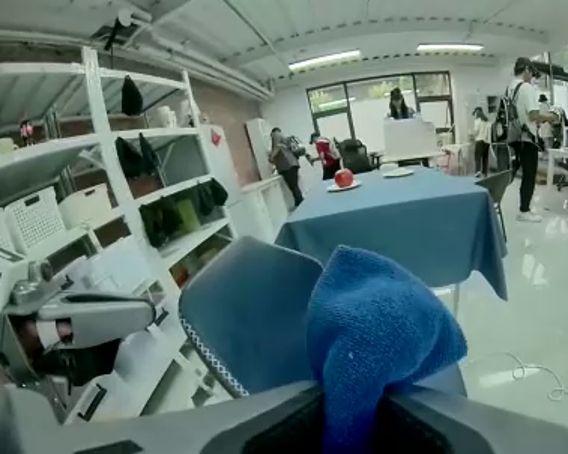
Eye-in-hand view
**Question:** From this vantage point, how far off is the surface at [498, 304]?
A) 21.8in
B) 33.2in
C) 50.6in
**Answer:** B

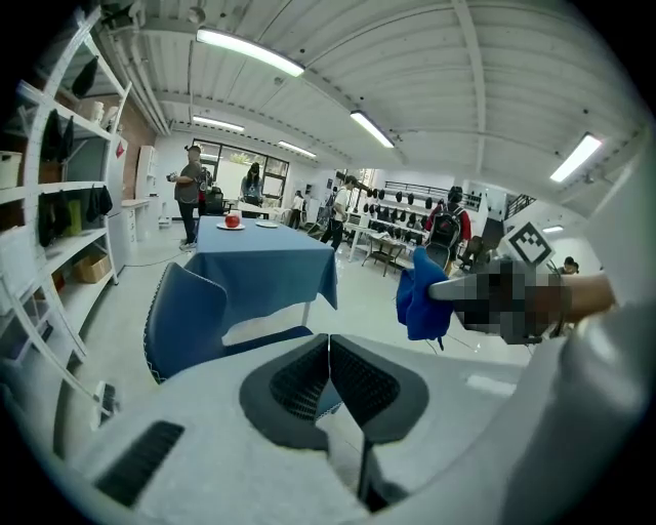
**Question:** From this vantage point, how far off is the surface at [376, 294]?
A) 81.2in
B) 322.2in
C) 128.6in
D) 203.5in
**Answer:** A

